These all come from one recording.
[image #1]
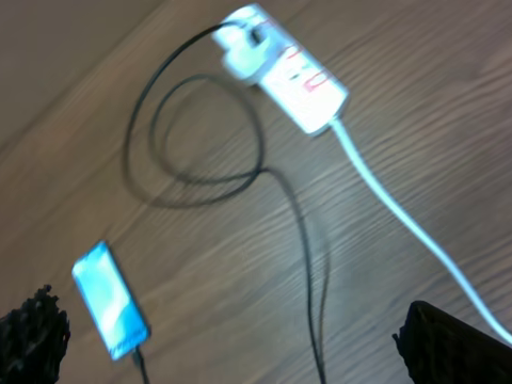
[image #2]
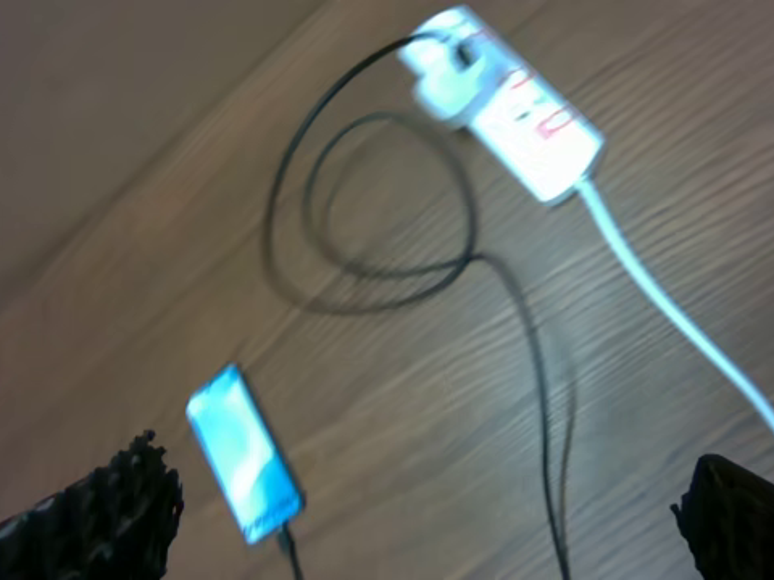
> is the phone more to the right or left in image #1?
left
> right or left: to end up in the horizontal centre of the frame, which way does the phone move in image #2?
right
